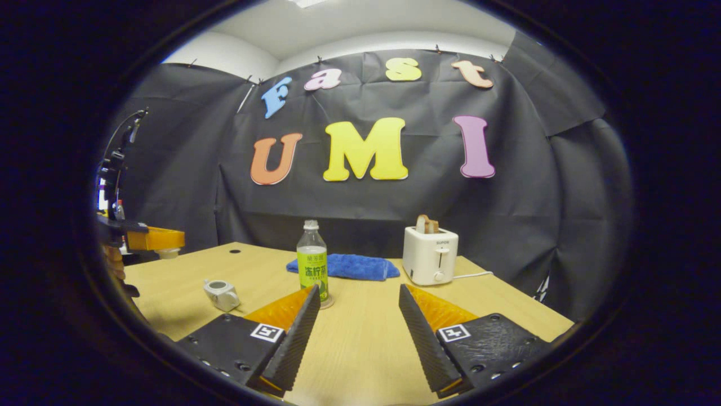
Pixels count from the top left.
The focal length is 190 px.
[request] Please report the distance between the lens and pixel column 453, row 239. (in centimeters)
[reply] 42.3 cm
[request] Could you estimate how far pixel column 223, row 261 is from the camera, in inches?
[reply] 21.1 in
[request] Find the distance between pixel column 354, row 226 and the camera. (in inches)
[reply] 28.8 in
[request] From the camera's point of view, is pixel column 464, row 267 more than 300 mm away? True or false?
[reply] true
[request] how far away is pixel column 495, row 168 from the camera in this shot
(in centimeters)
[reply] 55.2 cm
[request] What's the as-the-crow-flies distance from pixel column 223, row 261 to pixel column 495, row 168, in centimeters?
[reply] 114.8 cm
